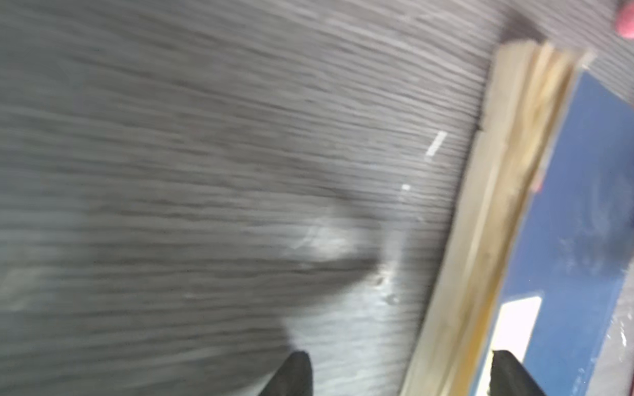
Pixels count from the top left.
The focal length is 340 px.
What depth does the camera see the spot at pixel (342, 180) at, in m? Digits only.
0.097
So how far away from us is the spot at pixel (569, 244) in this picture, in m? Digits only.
0.113
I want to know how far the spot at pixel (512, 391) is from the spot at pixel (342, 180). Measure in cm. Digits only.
6.3
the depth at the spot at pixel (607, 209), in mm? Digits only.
119
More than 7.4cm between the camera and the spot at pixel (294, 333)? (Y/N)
Y
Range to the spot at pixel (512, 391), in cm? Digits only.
7.2
